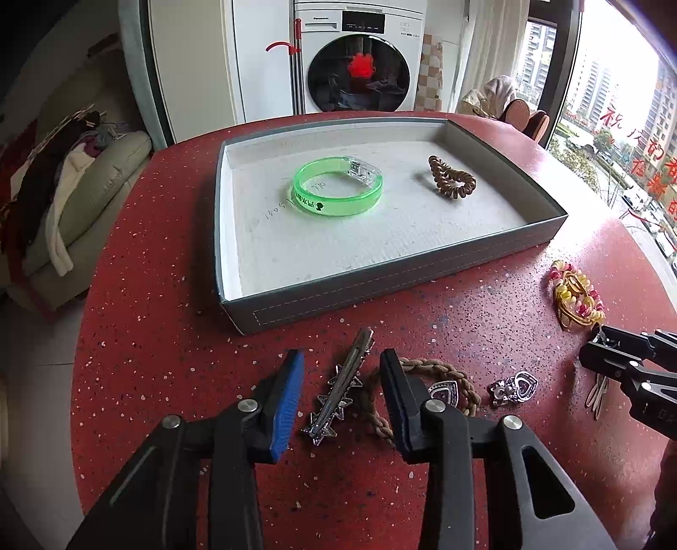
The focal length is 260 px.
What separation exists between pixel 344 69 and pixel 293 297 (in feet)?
4.075

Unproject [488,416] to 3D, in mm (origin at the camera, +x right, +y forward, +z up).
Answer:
(81, 114, -70)

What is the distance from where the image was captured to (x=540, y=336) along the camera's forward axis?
0.459 ft

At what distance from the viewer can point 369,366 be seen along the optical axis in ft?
0.435

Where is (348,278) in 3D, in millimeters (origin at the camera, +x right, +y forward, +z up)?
(3, 125, 5)

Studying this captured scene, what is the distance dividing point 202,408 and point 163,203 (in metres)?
0.224

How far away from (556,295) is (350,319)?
0.546ft

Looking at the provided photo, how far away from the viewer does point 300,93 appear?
2.648 ft

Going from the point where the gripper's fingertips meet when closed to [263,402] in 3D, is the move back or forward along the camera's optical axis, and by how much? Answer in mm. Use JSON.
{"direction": "back", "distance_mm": 52}

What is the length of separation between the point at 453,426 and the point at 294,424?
3.12 inches

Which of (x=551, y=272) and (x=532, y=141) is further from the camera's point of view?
(x=532, y=141)

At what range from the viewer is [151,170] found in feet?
0.906

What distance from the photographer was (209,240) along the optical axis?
187 mm

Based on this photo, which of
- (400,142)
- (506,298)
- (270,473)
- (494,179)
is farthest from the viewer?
(400,142)

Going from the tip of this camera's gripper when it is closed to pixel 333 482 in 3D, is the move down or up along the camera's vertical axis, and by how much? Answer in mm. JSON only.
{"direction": "down", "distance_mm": 56}

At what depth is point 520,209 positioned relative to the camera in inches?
8.57

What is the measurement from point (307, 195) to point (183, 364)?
0.145 m

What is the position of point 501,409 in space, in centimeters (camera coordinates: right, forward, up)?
(9.0, 11.5, -6.8)

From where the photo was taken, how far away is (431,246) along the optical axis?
0.587 ft

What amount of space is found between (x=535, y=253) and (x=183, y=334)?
0.933 ft

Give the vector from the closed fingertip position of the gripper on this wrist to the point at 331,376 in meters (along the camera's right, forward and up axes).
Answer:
(-0.005, -0.001, -0.010)

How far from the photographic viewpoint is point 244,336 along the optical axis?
14.1 centimetres

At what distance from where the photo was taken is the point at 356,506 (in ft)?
0.296

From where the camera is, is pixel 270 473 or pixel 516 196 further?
pixel 516 196

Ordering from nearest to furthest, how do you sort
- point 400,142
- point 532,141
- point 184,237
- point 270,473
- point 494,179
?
1. point 270,473
2. point 184,237
3. point 494,179
4. point 400,142
5. point 532,141

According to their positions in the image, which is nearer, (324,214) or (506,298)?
(506,298)

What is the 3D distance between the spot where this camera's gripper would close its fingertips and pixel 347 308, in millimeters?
32
